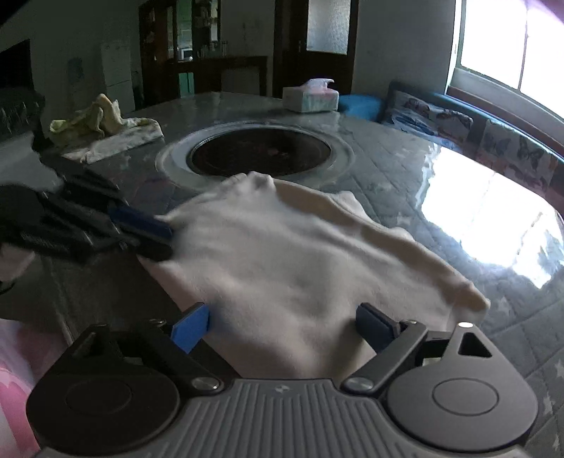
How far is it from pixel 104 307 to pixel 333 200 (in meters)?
0.22

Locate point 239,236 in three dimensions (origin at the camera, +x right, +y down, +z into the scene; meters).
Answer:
(-0.034, -0.006, 0.210)

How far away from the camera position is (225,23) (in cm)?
215.2

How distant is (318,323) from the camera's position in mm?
147

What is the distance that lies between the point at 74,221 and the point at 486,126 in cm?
201.4

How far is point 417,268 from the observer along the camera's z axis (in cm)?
18.4

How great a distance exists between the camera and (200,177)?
1.085 ft

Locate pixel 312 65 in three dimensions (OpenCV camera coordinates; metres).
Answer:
(0.300, -1.798, 2.174)

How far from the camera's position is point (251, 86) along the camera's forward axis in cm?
246.1

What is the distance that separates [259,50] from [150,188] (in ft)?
8.80

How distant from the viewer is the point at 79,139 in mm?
469

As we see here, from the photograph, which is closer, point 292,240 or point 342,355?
point 342,355

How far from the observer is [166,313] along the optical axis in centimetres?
17.5

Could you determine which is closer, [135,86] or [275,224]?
[275,224]

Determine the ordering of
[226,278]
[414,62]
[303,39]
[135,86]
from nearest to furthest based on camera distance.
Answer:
[226,278]
[414,62]
[303,39]
[135,86]

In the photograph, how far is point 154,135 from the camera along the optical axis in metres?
0.45

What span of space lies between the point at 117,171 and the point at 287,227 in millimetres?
319

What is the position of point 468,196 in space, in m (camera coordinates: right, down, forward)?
(0.291, -0.075, 0.330)

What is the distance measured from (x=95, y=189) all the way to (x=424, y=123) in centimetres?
182.6

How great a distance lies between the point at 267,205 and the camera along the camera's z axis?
0.808ft

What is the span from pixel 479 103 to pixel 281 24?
1960 millimetres

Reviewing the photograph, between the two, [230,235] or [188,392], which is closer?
[188,392]

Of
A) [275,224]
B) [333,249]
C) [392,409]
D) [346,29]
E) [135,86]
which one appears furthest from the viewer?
[135,86]
